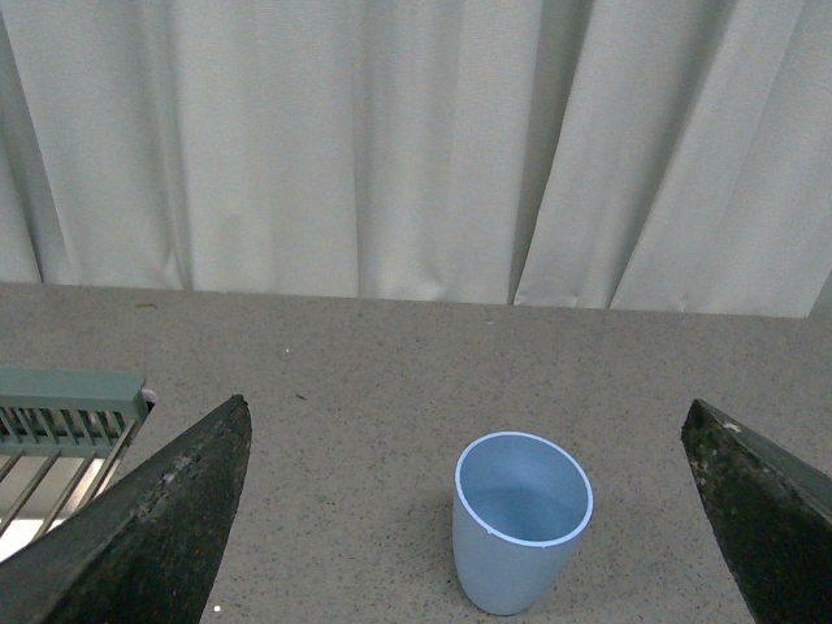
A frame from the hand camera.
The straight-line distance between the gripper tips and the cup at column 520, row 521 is 29.0 cm.
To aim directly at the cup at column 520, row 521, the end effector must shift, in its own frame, down.
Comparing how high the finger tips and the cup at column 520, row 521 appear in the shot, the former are higher.
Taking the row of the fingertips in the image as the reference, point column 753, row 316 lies above it.
